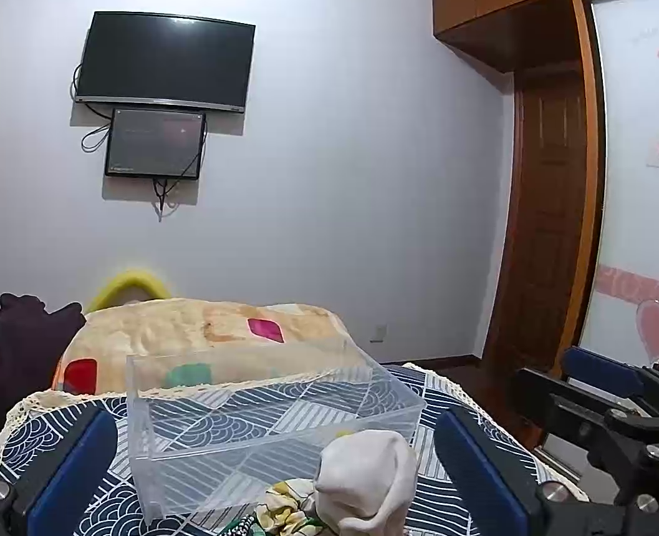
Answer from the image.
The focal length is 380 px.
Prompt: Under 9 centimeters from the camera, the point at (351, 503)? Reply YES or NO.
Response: NO

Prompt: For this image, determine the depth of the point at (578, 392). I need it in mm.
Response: I'd say 110 millimeters.

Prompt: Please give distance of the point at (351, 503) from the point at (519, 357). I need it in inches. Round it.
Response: roughly 92 inches

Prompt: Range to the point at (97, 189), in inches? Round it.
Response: Estimated at 54 inches.

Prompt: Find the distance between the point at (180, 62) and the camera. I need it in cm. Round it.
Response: 136 centimeters from the camera.

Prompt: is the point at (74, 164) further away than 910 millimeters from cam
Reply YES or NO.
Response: YES

